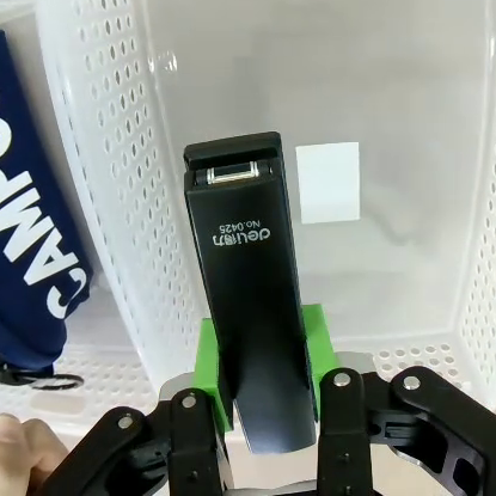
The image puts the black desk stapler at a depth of 4.8 inches.
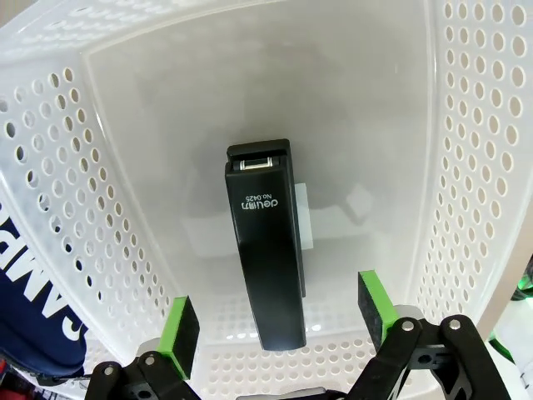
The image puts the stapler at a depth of 5.5 inches.
